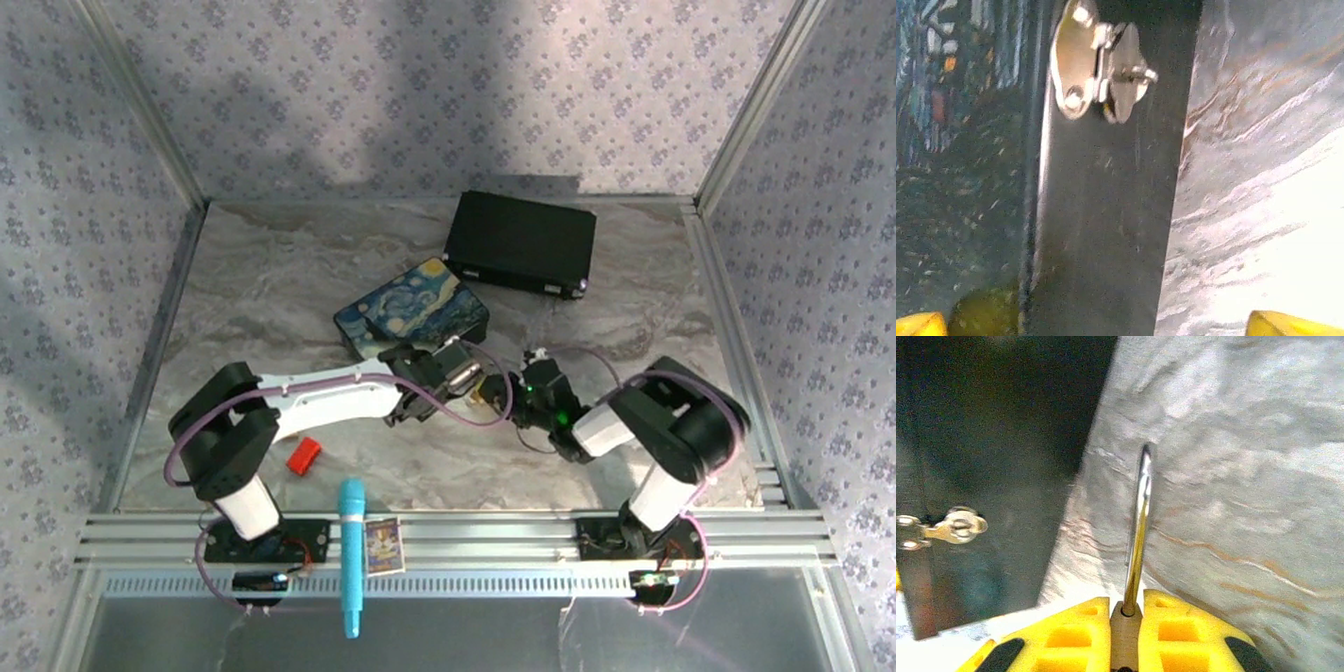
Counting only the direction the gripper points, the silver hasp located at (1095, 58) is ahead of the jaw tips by 0.4 in.
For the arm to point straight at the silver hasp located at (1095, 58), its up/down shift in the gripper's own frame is 2.5 in up.
